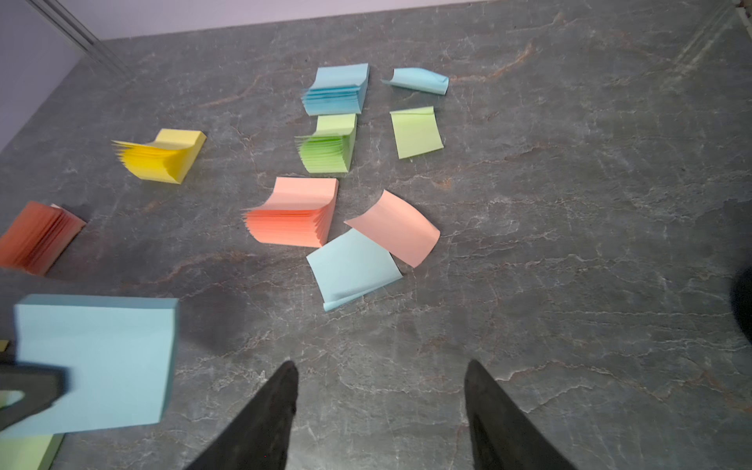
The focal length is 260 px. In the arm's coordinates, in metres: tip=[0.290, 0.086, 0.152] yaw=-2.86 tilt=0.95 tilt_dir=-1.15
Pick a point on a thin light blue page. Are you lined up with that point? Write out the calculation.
Thin light blue page: at (108, 338)
Where the gripper would land if it went straight down: (411, 375)
Error right in the image: about -0.175 m
Error up in the image: about 0.017 m
Image right, in the arm's axes = (cos(yaw), sin(yaw)) = (cos(-2.86), sin(-2.86)) = (-0.961, -0.278)
Image up, in the arm's axes = (-sin(yaw), cos(yaw)) = (0.278, -0.961)
Move = error right * image right + error up * image up = -0.175 * (-0.961, -0.278) + 0.017 * (0.278, -0.961) = (0.173, 0.032) m
Target = tip + move = (0.290, 0.086) + (0.173, 0.032) = (0.463, 0.118) m
Distance to move = sqrt(0.173^2 + 0.032^2) = 0.176 m
Lined up (within 0.02 m)? 0.176 >= 0.02, so no
